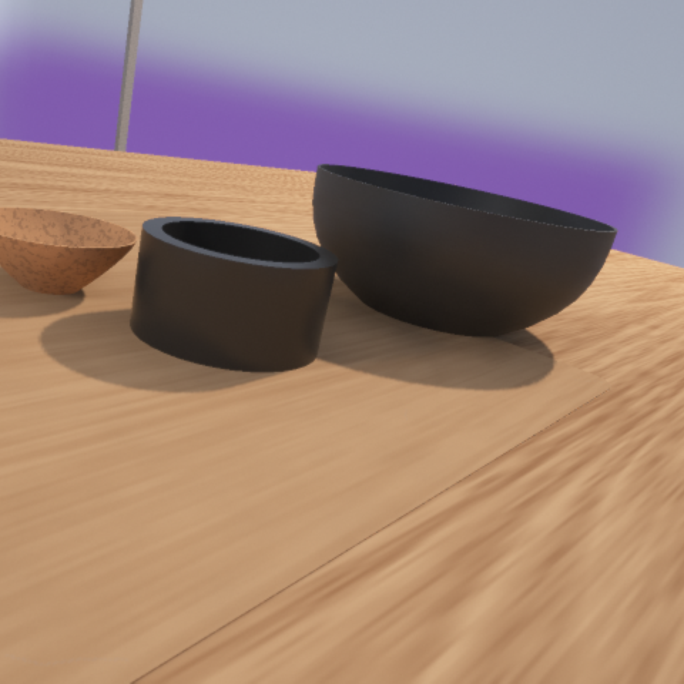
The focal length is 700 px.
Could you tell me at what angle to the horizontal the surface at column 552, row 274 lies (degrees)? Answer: approx. 77 degrees
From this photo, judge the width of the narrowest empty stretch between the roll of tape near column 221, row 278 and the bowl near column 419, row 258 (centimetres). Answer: approx. 4.6 centimetres
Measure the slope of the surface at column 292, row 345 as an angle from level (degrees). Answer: approx. 90 degrees
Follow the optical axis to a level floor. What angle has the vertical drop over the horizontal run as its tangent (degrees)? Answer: approx. 17 degrees
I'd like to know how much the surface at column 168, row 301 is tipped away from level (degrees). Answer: approx. 90 degrees
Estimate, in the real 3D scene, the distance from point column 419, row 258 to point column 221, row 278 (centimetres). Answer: approx. 13.7 centimetres
